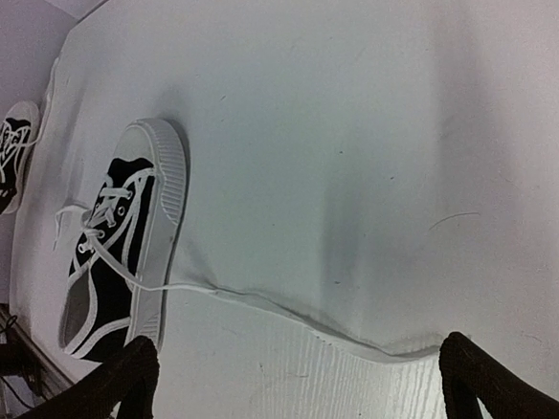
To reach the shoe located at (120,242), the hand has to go left.
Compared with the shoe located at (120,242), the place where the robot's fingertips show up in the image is lower.
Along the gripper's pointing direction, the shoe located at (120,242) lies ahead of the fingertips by 14 centimetres.
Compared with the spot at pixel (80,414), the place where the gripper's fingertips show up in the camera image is higher.
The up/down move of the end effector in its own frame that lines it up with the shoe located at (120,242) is 6 centimetres down.
